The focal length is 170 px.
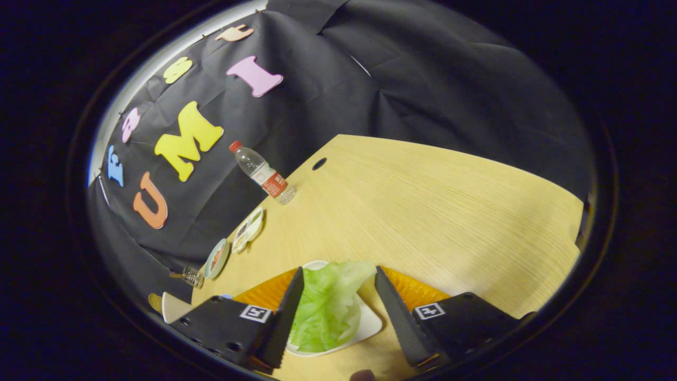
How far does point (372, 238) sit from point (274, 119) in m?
0.721

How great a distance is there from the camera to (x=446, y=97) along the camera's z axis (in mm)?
460

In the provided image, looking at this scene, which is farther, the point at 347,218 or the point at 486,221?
the point at 347,218

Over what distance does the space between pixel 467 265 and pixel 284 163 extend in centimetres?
77.7

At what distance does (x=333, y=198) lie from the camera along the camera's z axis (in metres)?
0.317

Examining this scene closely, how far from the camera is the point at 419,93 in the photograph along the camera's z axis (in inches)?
21.51

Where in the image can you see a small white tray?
(370, 326)

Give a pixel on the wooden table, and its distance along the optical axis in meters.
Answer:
(439, 211), 0.176 meters

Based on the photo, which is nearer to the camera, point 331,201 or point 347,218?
point 347,218

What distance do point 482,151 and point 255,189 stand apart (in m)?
1.047

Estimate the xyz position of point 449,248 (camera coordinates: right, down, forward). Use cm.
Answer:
(10.6, 6.3, 13.8)

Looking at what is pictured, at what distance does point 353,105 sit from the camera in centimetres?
74.4

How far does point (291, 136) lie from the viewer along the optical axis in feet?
2.337

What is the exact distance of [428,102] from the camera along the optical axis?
559mm

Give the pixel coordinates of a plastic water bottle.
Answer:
(263, 173)

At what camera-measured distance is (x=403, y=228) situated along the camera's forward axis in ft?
0.620

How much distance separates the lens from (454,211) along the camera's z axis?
16.2 centimetres

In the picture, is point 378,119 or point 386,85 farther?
point 378,119

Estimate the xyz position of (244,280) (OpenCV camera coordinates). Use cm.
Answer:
(-22.7, 22.9, 28.9)

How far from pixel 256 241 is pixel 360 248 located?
1.027 ft
